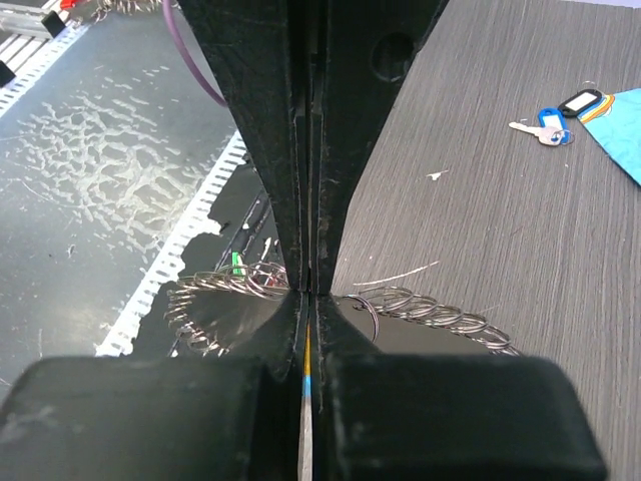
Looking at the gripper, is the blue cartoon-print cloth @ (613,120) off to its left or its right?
right
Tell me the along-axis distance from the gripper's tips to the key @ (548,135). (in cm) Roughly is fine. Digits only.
26
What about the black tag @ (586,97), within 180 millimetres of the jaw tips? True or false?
false
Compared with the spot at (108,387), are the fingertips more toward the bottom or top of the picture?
top
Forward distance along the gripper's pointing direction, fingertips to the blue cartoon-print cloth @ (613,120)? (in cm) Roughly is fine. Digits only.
27
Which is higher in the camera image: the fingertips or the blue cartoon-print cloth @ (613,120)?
the blue cartoon-print cloth @ (613,120)
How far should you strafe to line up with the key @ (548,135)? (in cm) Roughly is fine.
24 to the right
